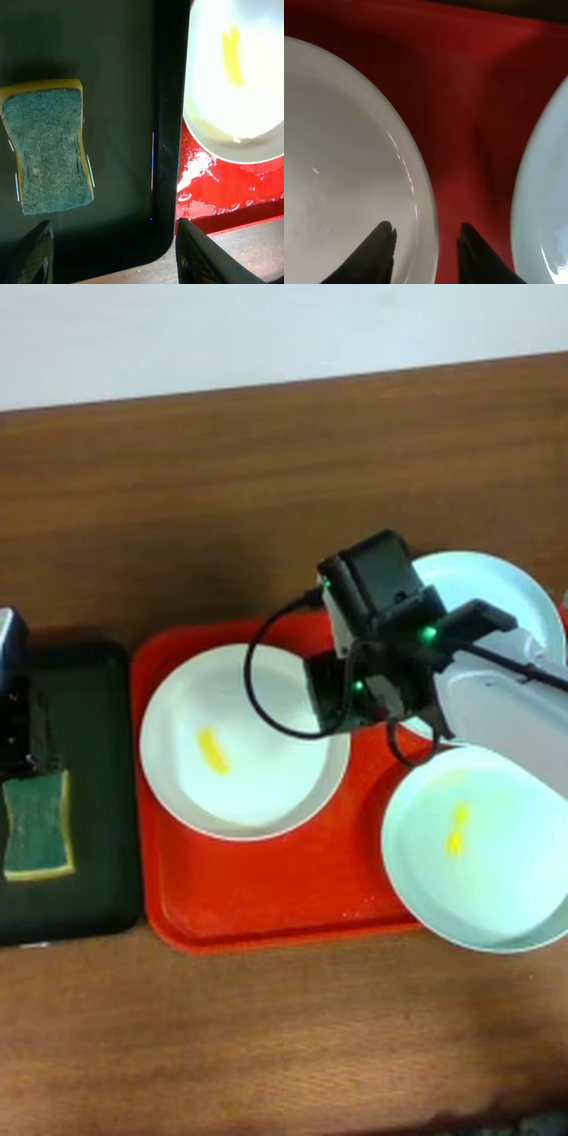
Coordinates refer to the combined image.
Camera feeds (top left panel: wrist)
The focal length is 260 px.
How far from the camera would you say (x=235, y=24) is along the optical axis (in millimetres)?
210

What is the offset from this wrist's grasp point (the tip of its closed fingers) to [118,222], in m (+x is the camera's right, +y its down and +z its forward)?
(-0.012, 0.043, 0.151)

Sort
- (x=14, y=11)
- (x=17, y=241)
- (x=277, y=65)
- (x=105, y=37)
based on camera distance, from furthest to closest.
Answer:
(x=277, y=65) → (x=17, y=241) → (x=105, y=37) → (x=14, y=11)

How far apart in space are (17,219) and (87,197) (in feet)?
0.225

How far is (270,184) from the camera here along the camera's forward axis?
30.4cm

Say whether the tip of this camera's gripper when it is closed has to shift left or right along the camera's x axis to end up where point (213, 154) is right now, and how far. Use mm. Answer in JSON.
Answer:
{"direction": "right", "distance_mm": 74}

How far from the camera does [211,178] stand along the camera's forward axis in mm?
269

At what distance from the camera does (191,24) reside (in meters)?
0.196

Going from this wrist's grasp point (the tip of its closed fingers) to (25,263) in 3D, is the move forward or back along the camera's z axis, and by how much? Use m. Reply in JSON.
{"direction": "back", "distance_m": 0.032}

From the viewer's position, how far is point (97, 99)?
0.193 meters

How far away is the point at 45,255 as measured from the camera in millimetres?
79

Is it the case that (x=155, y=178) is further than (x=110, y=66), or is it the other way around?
(x=155, y=178)

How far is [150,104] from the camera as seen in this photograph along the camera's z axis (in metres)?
0.210

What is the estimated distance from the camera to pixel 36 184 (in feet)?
0.585

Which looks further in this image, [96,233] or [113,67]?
[96,233]

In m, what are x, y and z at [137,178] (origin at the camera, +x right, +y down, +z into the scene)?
(-0.005, 0.033, 0.234)

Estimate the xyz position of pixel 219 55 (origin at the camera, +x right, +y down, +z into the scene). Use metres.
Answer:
(0.062, -0.071, 0.215)

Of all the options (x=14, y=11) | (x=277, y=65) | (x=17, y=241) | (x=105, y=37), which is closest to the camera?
(x=14, y=11)

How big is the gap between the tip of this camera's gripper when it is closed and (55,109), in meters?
0.097

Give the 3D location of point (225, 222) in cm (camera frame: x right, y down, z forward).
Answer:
(9.2, 8.9, 29.2)

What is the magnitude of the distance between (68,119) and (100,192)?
0.085 m

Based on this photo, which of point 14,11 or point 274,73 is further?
point 274,73

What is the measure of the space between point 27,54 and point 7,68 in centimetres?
1.7

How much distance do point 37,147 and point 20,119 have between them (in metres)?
0.022

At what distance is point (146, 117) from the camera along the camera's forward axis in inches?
8.40

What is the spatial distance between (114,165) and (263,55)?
0.160 meters

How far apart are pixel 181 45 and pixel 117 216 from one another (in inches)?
6.32
